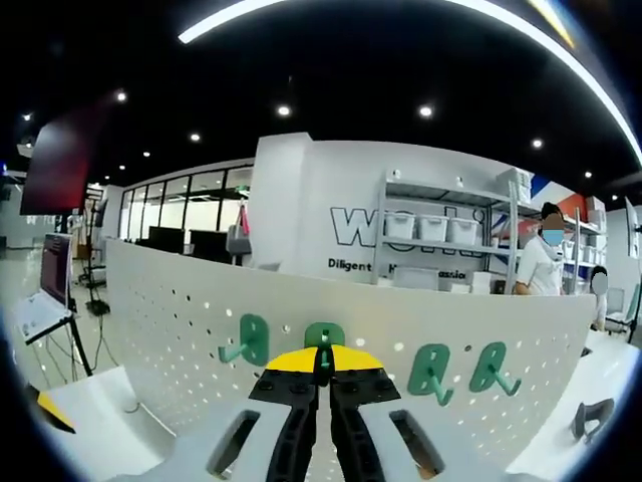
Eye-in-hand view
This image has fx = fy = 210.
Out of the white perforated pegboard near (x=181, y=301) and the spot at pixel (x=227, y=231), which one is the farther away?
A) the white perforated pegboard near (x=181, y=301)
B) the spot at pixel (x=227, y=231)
B) the spot at pixel (x=227, y=231)

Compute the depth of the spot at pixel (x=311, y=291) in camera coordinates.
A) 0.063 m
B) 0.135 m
B) 0.135 m

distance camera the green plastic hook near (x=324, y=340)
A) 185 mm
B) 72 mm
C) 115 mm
C) 115 mm

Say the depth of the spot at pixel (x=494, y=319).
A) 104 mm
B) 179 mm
A) 104 mm

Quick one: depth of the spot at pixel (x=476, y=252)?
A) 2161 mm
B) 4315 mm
A) 2161 mm

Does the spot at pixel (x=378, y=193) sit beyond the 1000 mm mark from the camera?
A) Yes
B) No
A) Yes

